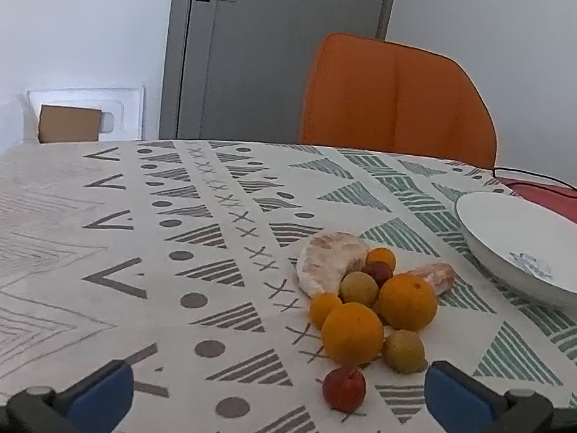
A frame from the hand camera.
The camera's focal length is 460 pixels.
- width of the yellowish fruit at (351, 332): 4 centimeters
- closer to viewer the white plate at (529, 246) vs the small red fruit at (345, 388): the small red fruit
